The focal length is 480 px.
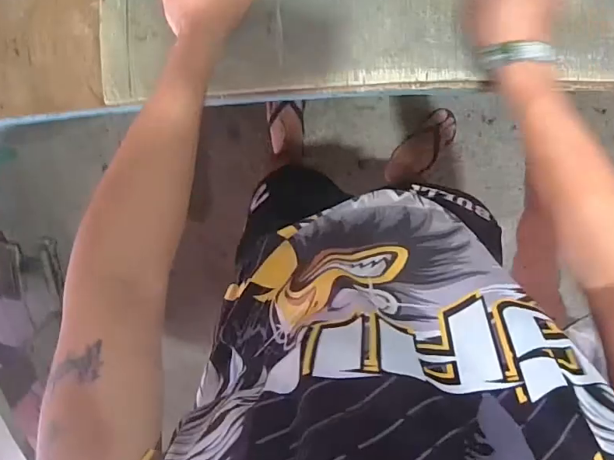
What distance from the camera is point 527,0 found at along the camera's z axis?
0.38 meters

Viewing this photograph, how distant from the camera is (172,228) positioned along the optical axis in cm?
36.2

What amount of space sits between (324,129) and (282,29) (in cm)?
83.9

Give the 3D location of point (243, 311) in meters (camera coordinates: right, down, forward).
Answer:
(-0.058, 0.072, 0.416)

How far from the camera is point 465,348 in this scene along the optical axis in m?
0.26

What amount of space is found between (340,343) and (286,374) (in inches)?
1.37

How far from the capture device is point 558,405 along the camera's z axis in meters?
0.22

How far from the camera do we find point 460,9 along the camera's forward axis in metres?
0.42

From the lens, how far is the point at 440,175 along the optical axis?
1.28 metres

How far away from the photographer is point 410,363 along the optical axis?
0.25 m

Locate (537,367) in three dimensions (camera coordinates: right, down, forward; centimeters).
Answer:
(12.3, 8.1, 23.8)

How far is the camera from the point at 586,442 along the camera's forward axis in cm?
19.1

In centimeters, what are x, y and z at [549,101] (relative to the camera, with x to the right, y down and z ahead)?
(20.6, -11.0, 36.3)

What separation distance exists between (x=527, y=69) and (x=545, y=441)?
321 millimetres

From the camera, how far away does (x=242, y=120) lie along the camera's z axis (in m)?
1.27

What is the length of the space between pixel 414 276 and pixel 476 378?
0.335 ft
